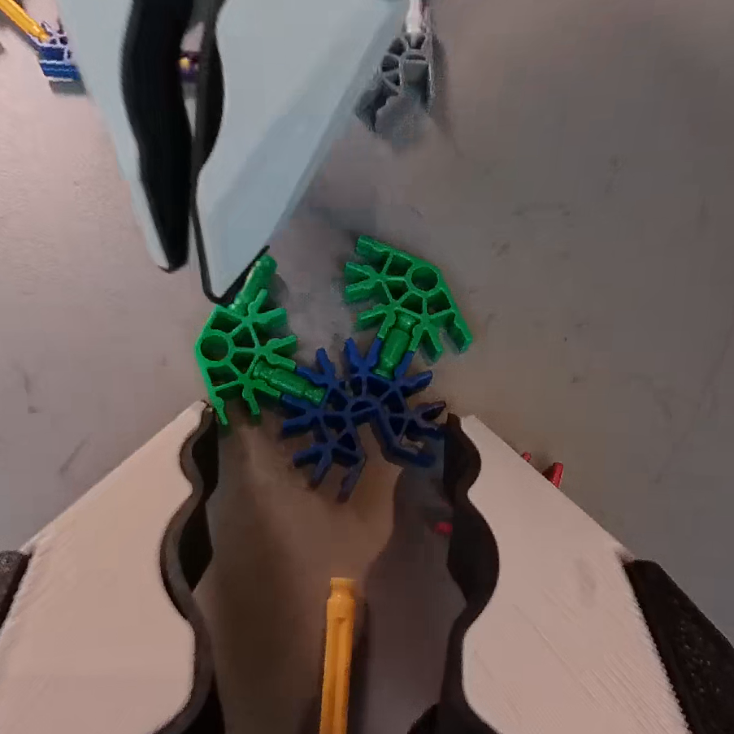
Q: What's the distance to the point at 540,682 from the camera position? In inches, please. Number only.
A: 2.8
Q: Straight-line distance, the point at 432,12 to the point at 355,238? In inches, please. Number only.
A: 3.0
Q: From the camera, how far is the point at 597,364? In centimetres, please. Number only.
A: 16.9
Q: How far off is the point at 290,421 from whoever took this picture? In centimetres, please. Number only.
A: 15.0
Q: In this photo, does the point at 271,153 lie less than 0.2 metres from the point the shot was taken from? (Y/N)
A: Y
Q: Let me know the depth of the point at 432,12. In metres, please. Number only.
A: 0.208
